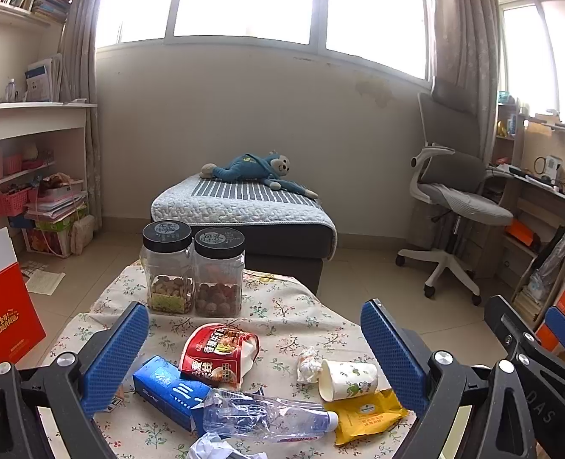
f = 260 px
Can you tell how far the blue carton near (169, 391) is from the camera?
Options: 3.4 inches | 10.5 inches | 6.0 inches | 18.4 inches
10.5 inches
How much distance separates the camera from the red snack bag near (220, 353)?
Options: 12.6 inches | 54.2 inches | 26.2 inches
12.6 inches
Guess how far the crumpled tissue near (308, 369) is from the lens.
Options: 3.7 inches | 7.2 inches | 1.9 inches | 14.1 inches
14.1 inches
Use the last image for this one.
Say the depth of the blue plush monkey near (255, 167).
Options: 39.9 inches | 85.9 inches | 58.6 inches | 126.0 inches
39.9 inches
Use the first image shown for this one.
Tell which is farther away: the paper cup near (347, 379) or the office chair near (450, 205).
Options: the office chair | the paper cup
the office chair
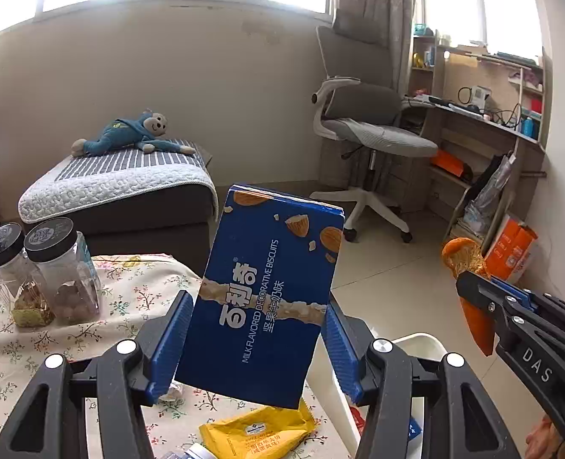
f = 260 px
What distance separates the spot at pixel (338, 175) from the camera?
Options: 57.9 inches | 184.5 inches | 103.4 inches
57.9 inches
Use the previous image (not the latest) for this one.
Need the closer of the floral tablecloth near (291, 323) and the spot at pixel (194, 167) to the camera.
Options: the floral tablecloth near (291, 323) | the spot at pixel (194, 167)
the floral tablecloth near (291, 323)
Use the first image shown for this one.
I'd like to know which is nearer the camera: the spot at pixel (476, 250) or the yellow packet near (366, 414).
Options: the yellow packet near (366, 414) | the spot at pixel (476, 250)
the yellow packet near (366, 414)
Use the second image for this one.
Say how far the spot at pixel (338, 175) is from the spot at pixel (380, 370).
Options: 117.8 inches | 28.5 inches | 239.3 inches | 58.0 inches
58.0 inches
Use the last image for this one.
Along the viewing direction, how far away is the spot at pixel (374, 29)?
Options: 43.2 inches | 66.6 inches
43.2 inches
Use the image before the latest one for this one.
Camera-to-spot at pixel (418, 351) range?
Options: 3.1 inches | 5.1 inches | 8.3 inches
3.1 inches
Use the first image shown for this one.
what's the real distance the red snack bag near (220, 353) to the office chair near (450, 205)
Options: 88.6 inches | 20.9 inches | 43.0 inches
43.0 inches
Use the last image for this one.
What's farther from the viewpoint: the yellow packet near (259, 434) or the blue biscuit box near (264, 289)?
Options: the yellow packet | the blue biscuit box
the yellow packet
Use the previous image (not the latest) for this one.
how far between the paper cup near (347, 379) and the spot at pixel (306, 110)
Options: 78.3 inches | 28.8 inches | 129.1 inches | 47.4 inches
47.4 inches
